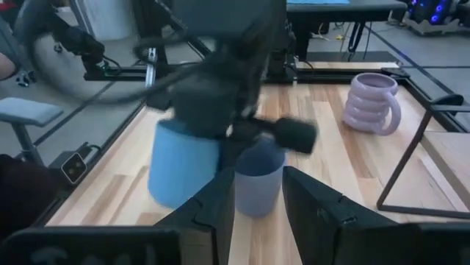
Sweeping across the image from its left edge, which of the light blue mug at (185, 154) or the lilac mug at (371, 101) would the gripper draw level with first? -> the light blue mug
If this image were a map with north pointing up, which of the lilac mug at (371, 101) or the light blue mug at (185, 154) would lie further north? -> the lilac mug
Sorting objects by depth in ascending order, with depth measured from the camera, which comes last, the handle or the light blue mug at (185, 154)? -> the handle
To shrink the gap between the handle and the light blue mug at (185, 154), which way in the picture should the handle be slid, left or right? -> left
Of the lilac mug at (371, 101) and the light blue mug at (185, 154), is the lilac mug at (371, 101) the one that isn't nearer the camera? -> yes
Tearing strips off a print of this image starting at its top, which of the light blue mug at (185, 154) or the lilac mug at (371, 101) is torn away first? -> the lilac mug
